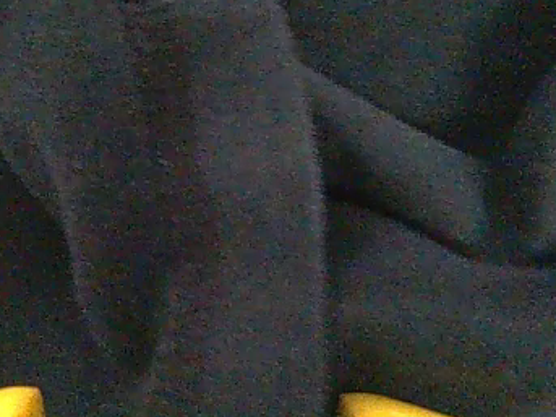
**So how far away from us is point (514,83) in this picture?**
The camera is 4.2 inches from point (514,83).

**Less than 5 inches between the lens and point (279,275)?**
Yes

**At what distance from the camera does point (462,107) appear?**
The depth is 4.3 inches.

**Need depth of point (248,253) from the camera.**
It's roughly 3.6 inches from the lens.

**Tell me how far into the scene point (423,197) sits, measured from the camera.**
Point (423,197) sits about 4.0 inches away.

**If you stretched a string from point (357,57) straight to point (248,253), how long would it be?**
The distance is about 1.6 inches.

